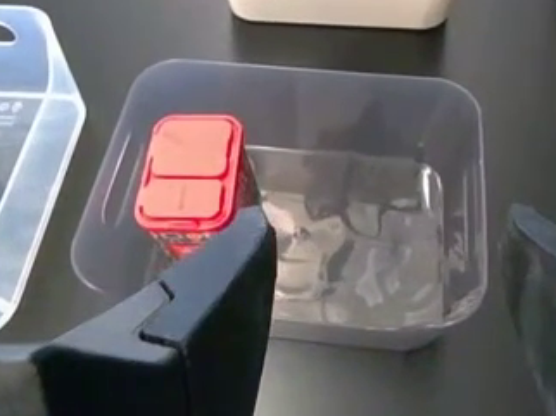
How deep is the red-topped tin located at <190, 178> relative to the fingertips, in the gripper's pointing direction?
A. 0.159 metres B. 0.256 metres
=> A
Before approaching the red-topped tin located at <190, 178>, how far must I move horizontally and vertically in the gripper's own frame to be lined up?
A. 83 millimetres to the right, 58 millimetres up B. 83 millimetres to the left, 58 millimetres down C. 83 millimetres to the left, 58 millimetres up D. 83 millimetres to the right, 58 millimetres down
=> B
